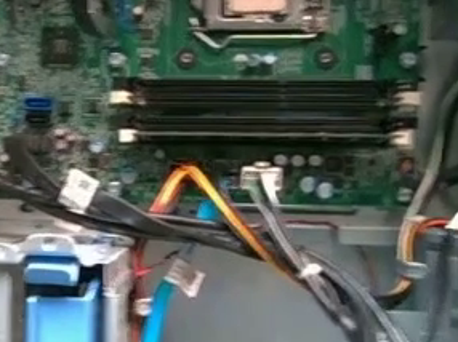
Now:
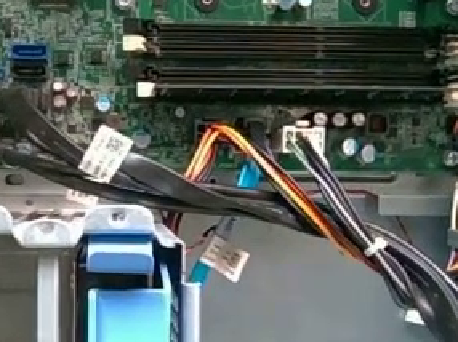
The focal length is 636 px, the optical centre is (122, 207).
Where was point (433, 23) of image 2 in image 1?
[386, 75]
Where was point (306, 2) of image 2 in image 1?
[271, 59]
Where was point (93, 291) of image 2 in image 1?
[34, 298]
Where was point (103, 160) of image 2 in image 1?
[76, 196]
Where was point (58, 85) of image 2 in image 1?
[59, 131]
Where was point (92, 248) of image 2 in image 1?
[30, 265]
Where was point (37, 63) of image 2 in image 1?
[43, 113]
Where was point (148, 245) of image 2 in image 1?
[71, 264]
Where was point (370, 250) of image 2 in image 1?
[302, 273]
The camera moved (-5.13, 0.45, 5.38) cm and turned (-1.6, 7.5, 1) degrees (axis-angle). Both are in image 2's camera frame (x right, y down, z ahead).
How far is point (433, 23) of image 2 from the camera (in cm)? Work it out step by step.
Same point in image 1: (386, 75)
Lens distortion: small
Corrected for the turn = (386, 75) rotated by (1.6, -7.5, -1) degrees = (292, 59)
Parallax in x = 292 − 433 = -141 px
Pixels from centre = 292 − 122 = 170 px
Depth = (focal length × move right − pixels from centre × move ahead) / parallax = (636 × (-5.13) − 170 × 5.38) / (-141) = (-3262.68 − 914.6) / (-141) = -4177.28 / (-141) = 29.6 cm
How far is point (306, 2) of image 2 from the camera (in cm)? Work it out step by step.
Same point in image 1: (271, 59)
Lens distortion: small
Corrected for the turn = (271, 59) rotated by (1.6, -7.5, -1) degrees = (183, 42)
Parallax in x = 183 − 306 = -123 px
Pixels from centre = 183 − 122 = 61 px
Depth = (focal length × move right − pixels from centre × move ahead) / parallax = (636 × (-5.13) − 61 × 5.38) / (-123) = (-3262.68 − 328.18) / (-123) = -3590.86 / (-123) = 29.2 cm
